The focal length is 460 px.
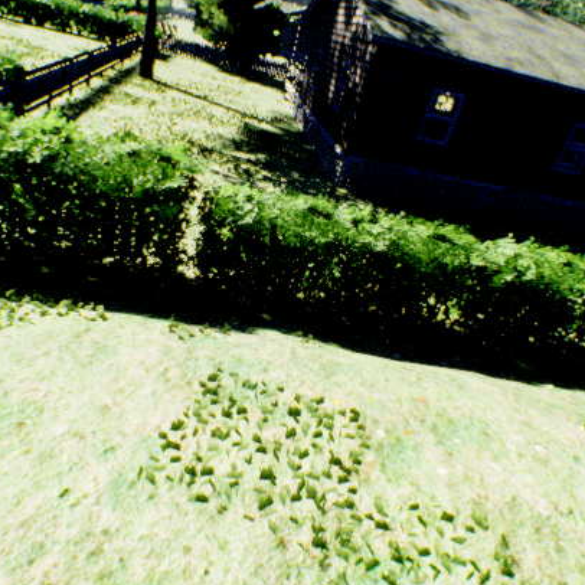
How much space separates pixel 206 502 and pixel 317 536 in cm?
76

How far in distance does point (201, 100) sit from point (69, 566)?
22198 millimetres

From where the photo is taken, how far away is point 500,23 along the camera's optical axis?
14728 millimetres

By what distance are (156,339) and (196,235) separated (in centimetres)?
433

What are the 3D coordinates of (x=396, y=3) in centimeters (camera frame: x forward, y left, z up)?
(1320, -314, 873)

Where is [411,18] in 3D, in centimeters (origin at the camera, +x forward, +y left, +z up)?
(1266, -341, 793)

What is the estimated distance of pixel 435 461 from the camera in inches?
156

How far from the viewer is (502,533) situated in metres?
3.27

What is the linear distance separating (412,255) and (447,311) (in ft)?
4.18

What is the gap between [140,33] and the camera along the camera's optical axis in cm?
2919

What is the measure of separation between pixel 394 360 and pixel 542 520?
3.49 meters

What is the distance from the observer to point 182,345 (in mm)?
5343

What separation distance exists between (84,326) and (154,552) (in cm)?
327

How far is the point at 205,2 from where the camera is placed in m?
31.8

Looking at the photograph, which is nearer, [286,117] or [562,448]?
[562,448]

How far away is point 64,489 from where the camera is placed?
3.13m

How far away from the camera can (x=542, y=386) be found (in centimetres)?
731

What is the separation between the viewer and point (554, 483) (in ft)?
12.8

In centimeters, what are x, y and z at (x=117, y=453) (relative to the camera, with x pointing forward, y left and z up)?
(350, 129, -116)

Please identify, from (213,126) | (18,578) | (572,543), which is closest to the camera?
(18,578)

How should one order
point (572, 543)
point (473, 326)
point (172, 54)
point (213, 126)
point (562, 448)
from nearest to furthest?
point (572, 543) < point (562, 448) < point (473, 326) < point (213, 126) < point (172, 54)

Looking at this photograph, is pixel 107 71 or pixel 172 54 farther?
pixel 172 54

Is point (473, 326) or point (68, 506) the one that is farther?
point (473, 326)
